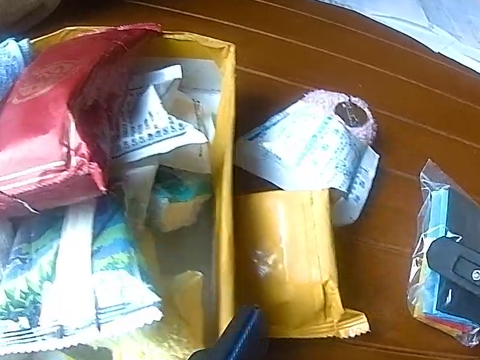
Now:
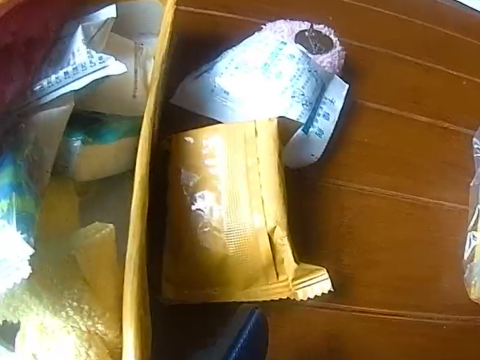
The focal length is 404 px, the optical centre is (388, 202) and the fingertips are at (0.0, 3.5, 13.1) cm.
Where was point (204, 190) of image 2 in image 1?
[269, 246]
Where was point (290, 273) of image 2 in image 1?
[336, 316]
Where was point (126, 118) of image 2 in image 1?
[194, 175]
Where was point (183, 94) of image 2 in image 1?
[240, 154]
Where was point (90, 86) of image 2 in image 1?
[174, 151]
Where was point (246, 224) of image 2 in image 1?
[304, 276]
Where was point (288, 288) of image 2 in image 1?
[332, 328]
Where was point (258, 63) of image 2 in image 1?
[307, 135]
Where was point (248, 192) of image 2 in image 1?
[306, 250]
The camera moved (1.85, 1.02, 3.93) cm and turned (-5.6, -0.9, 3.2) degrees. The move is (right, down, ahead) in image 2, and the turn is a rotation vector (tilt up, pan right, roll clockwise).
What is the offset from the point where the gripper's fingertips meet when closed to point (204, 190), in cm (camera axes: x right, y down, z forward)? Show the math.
Match in image 1: (269, 246)
Lens distortion: too large to triangulate
Depth ≈ 14.2 cm
Right of the camera ≈ -7.0 cm
Down from the camera ≈ -0.5 cm
Offset = (right, down, depth) - fingertips = (-7.0, -0.5, 14.2) - (0.0, 3.5, 13.1) = (-7.0, -4.0, 1.1) cm
If I closed now, would that point be between the fingertips? no
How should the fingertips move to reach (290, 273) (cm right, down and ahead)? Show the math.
Match in image 1: (336, 316)
Lens distortion: small
With the camera's turn undone = (336, 316) rotated by (5.6, 0.9, -3.2) degrees = (349, 277)
Disparity in x = 349 - 290 = 59 px
Pixels from centre = 349 - 388 = -39 px
Depth = (focal length · move right - pixels from centre · move ahead) / disparity = (404 · 1.85 - (-39) · 3.93) / 59 = (747.4 - (-153.27)) / 59 = 900.67 / 59 = 15.3 cm
Right of the camera = (x - centre x) · depth / focal length = (290 - 388) · 15.3 / 404 = -3.7 cm
Down from the camera = (y - centre y) · depth / focal length = (273 - 202) · 15.3 / 404 = 2.7 cm
Offset = (right, down, depth) - fingertips = (-3.7, 2.7, 15.3) - (0.0, 3.5, 13.1) = (-3.7, -0.8, 2.2) cm
If I closed now, would that point be between the fingertips? no
